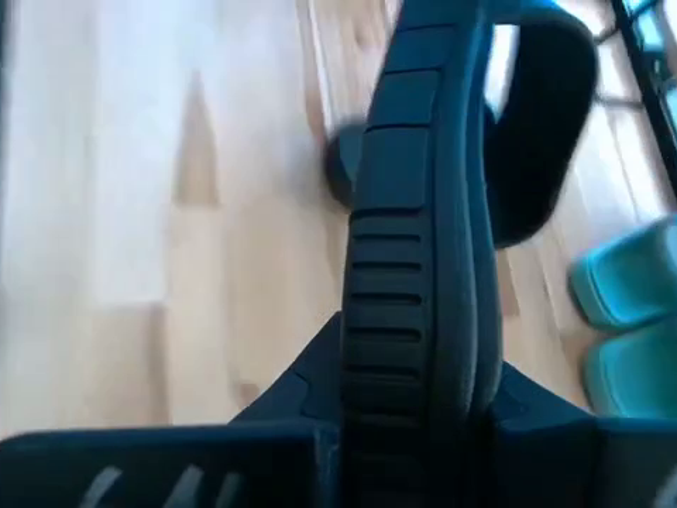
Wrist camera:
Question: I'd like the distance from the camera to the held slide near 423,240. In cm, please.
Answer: 6.8 centimeters.

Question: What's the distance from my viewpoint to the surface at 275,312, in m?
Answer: 0.328 meters.

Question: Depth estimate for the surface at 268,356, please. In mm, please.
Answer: 316 millimeters.

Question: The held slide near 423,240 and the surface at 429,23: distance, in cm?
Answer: 4.2 centimeters.

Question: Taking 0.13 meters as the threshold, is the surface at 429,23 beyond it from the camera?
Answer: No.

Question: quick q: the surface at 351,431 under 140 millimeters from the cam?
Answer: Yes.

